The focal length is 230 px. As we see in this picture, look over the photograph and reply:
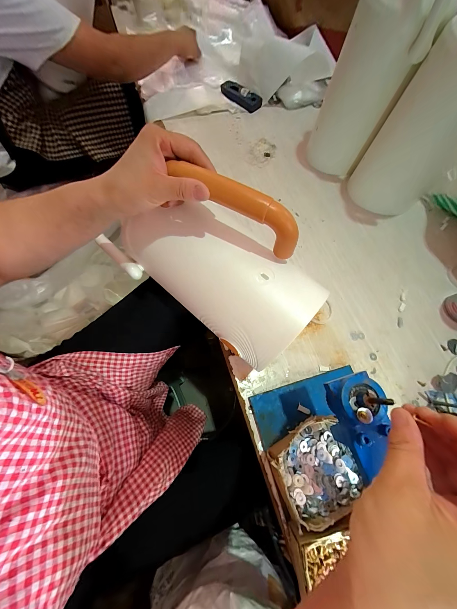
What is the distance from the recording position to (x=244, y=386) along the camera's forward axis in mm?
420

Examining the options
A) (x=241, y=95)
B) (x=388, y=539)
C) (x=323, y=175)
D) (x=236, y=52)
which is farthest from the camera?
(x=236, y=52)

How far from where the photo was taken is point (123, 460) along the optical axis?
0.378 meters

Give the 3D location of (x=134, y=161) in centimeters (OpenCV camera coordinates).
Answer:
(-10.0, -15.2, 24.1)

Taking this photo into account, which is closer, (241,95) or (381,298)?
(381,298)

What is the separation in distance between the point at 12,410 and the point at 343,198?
0.698 m

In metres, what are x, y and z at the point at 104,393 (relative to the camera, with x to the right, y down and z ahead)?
(-0.227, 0.163, 0.416)

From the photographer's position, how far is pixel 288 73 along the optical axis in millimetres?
654

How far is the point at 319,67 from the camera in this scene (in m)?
0.618

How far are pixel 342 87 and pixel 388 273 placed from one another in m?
0.401

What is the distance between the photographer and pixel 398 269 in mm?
510

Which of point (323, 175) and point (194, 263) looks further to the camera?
point (323, 175)

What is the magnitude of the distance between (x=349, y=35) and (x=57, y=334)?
0.945 metres

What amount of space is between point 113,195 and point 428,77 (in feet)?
1.775

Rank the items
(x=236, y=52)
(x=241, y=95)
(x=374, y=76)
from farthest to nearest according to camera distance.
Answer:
(x=236, y=52), (x=241, y=95), (x=374, y=76)

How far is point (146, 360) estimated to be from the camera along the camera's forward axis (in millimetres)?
448

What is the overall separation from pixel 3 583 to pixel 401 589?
0.255 m

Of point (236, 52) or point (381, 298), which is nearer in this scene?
point (381, 298)

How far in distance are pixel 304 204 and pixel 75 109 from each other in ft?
2.583

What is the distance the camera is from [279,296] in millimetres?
267

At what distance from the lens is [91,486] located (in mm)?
262

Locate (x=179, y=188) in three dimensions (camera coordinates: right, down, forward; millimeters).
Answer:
(-50, -119, 232)

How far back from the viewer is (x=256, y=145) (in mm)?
639
